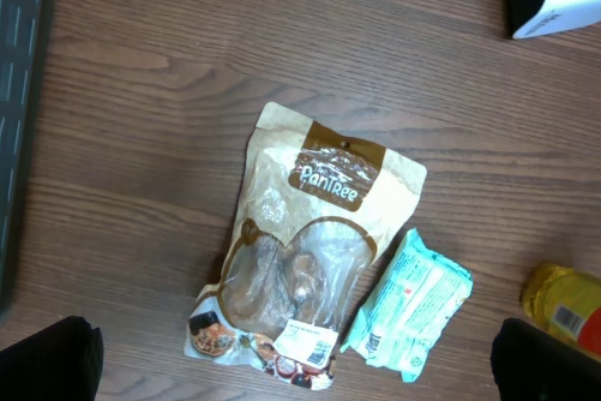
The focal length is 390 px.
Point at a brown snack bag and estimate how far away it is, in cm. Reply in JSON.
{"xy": [331, 187], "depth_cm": 33.7}
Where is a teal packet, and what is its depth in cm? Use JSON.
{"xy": [419, 295], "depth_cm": 33.9}
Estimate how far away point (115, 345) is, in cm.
35.3
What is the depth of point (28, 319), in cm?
34.5
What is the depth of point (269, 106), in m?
0.34
